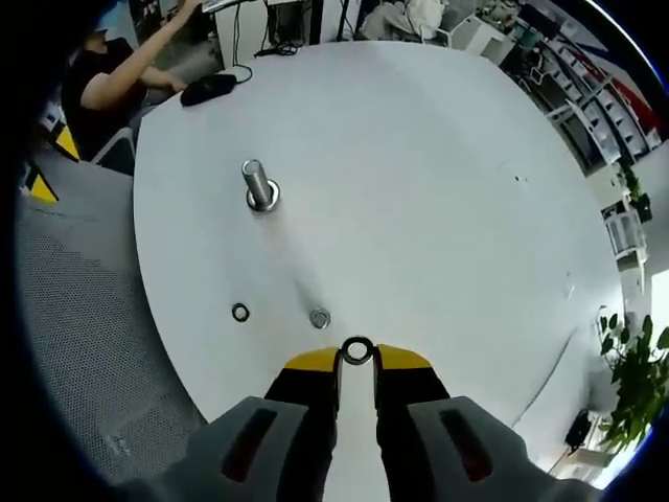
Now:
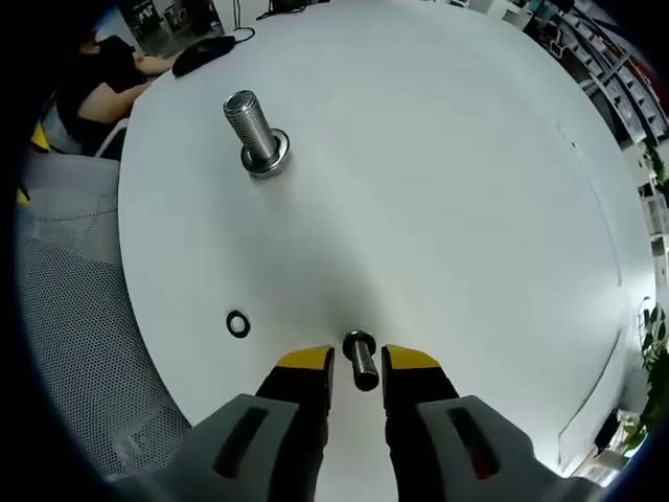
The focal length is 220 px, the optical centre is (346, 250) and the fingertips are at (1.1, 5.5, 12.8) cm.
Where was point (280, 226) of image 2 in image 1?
[273, 249]
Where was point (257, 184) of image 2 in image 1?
[256, 218]
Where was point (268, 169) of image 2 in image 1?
[265, 209]
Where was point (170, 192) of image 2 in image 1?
[184, 215]
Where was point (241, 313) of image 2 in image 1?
[243, 304]
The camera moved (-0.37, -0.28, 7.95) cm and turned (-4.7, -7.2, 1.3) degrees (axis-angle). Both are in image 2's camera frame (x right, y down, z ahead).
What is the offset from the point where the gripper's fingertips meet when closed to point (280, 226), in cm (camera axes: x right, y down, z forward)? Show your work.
Match in image 1: (273, 249)
Lens distortion: too large to triangulate
Depth by eye ≈ 14.7 cm
Right of the camera ≈ -4.6 cm
Down from the camera ≈ -1.7 cm
Offset = (right, down, depth) - fingertips = (-4.6, -1.7, 14.7) - (1.1, 5.5, 12.8) = (-5.7, -7.2, 1.9) cm
Is that point where the fingertips would close? no
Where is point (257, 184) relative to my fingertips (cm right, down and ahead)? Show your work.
Match in image 1: (256, 218)
Lens distortion: small
Without the rotation = (256, 218) rotated by (4.7, 7.2, -1.3) degrees = (285, 203)
Shift in x = 285 - 257 = 28 px
Pixels from centre = 285 - 346 = -61 px
Depth = (focal length * move right - pixels from centre * move ahead) / shift = (220 * (-0.37) - (-61) * 7.95) / 28 = (-81.4 - (-484.95)) / 28 = 403.55 / 28 = 14.4 cm
Right of the camera ≈ -6.4 cm
Down from the camera ≈ -4.7 cm
Offset = (right, down, depth) - fingertips = (-6.4, -4.7, 14.4) - (1.1, 5.5, 12.8) = (-7.5, -10.2, 1.6) cm
Is that point where the fingertips would close? no
